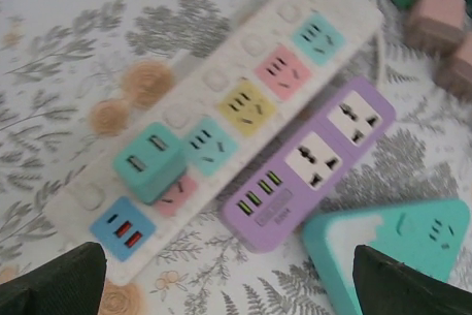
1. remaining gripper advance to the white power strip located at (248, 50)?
20.6 centimeters
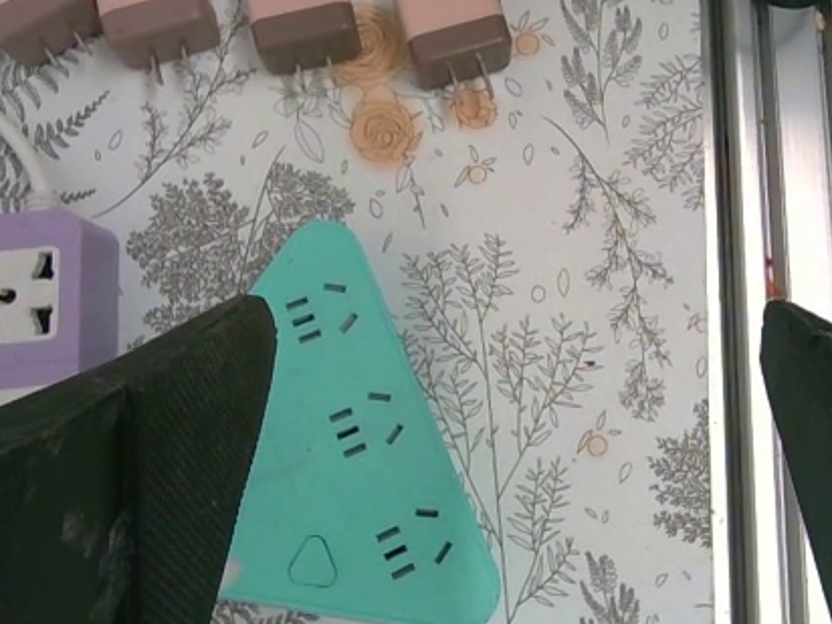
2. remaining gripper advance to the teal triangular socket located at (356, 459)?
2.6 centimeters
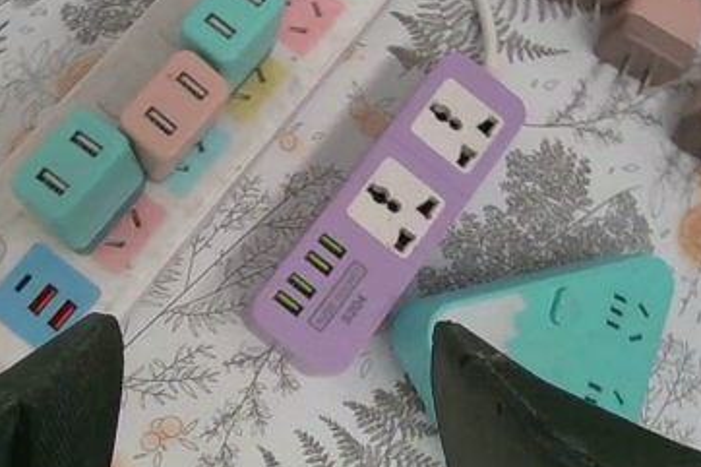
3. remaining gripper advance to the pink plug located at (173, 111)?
13.2 centimeters
